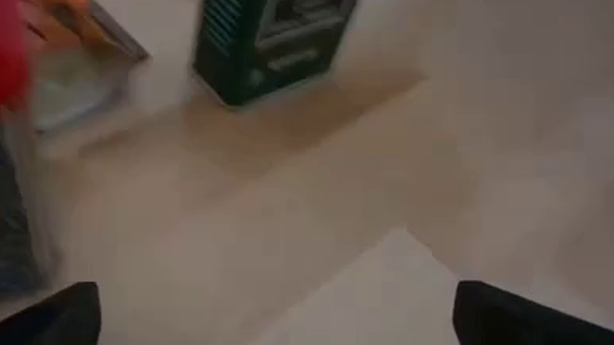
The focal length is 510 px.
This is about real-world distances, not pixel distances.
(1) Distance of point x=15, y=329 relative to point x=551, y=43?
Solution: 12.0 inches.
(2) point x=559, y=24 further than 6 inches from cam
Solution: Yes.
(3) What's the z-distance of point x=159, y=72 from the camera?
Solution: 7.8 inches.
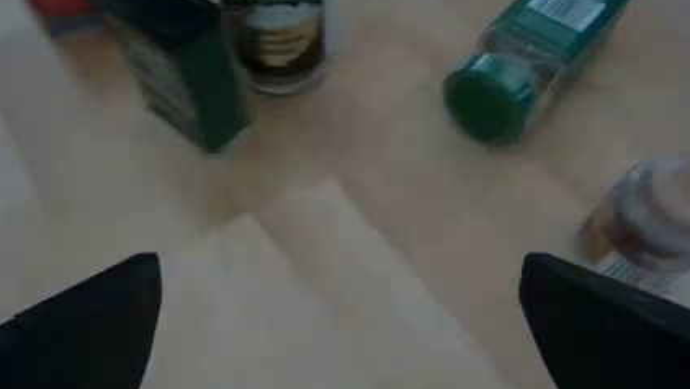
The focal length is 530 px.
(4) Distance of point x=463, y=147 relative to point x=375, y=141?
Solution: 1.8 inches.
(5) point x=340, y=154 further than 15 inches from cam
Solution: No.
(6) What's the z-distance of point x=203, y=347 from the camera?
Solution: 8.9 inches.
